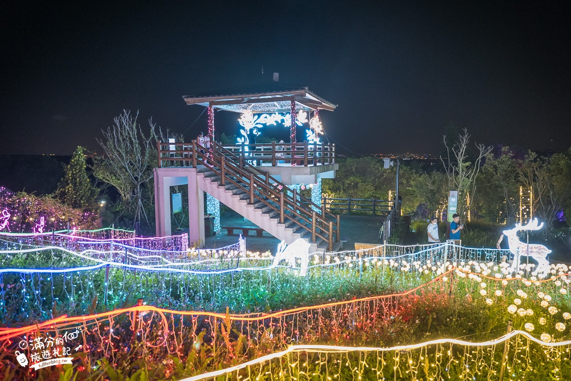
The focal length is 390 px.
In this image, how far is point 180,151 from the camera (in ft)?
41.4

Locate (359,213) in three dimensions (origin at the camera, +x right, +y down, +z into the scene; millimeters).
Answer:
(3914, 1239, 20531)

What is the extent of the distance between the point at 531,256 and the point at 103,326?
8.18m

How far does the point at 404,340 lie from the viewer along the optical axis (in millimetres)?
4734

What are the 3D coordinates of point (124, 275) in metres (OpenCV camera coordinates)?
(-2.27, 1.19, 5.46)

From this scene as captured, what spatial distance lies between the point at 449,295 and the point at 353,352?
2.21 metres

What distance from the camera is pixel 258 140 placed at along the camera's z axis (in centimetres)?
2350

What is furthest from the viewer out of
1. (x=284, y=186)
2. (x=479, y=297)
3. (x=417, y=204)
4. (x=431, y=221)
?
(x=417, y=204)

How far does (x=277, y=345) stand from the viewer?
14.6 ft

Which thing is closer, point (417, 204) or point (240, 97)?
point (240, 97)

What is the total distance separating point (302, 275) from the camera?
741 centimetres

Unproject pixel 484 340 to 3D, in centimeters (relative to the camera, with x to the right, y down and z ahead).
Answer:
(252, 190, 491)

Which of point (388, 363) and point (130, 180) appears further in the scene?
point (130, 180)

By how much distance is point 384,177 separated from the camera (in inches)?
1050

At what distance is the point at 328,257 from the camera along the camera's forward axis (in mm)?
8508

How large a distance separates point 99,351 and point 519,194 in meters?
19.0

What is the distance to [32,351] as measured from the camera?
3.76 m

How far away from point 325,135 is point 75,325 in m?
13.4

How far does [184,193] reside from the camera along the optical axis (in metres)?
18.5

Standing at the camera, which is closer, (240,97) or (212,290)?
(212,290)

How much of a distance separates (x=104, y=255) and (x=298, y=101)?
27.6ft

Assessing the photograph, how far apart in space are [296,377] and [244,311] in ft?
5.23

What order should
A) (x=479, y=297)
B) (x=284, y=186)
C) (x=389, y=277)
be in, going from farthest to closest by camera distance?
(x=284, y=186) > (x=389, y=277) > (x=479, y=297)
